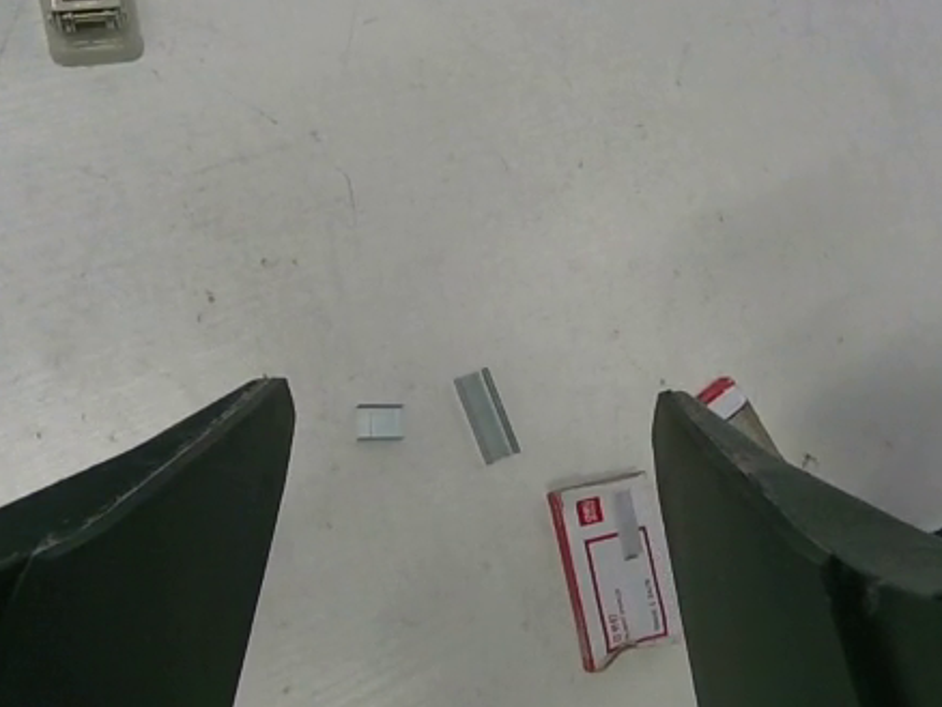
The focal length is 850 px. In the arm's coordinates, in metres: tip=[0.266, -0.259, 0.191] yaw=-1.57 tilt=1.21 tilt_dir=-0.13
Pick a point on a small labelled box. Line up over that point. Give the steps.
Small labelled box: at (609, 525)
Going straight down, the gripper lands at: (328, 489)
Error right in the picture ≈ 0.106 m
Error up in the picture ≈ -0.009 m
Picture right, in the arm's axes = (cos(yaw), sin(yaw)) = (cos(-1.57), sin(-1.57)) = (0.001, -1.000)
Picture up, in the arm's axes = (-sin(yaw), cos(yaw)) = (1.000, 0.001)
Move = error right × picture right + error up × picture up = 0.106 × (0.001, -1.000) + (-0.009) × (1.000, 0.001) = (-0.009, -0.106) m
New position = tip + move = (0.266, -0.259) + (-0.009, -0.106) = (0.257, -0.365) m
Distance to move = √((-0.009)² + (-0.106)²) = 0.106 m
Lined up before moving (within 0.02 m)? 0.106 ≥ 0.02, so no
